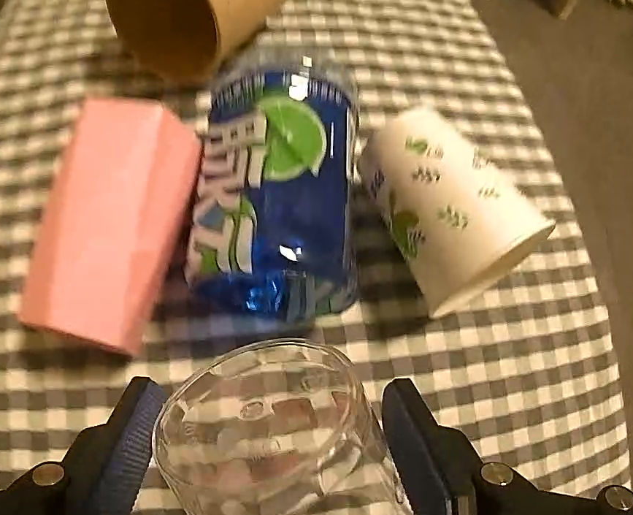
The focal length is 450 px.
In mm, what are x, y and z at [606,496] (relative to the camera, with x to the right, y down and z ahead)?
(59, 46, 66)

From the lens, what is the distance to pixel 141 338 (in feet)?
0.571

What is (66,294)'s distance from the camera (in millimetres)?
141

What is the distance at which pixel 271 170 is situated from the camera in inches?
6.15

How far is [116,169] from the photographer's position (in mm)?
157

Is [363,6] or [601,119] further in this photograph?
[601,119]

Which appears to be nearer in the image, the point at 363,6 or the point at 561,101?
the point at 363,6

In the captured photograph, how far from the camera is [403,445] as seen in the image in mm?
97

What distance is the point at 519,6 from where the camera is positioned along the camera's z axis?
1.275 meters

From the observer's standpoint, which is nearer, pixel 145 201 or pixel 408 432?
pixel 408 432

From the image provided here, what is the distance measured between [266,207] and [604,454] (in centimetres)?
23.6

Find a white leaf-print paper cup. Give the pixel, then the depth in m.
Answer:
(456,218), 0.174 m

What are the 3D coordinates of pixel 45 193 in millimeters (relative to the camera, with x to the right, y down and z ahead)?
(-141, -35, 204)

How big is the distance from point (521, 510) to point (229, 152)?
151 mm

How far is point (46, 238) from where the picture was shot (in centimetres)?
14.8

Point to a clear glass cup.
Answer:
(287,472)

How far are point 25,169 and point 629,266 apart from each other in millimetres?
1193

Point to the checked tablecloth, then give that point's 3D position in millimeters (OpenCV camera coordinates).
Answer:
[506, 356], at (101, 51, 218)

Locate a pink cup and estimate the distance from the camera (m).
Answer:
[113, 218], 0.153 m

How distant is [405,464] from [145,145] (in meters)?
0.143

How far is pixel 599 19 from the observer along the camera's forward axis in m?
1.428

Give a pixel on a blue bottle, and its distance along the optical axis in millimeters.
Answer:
(279, 194), 154 millimeters
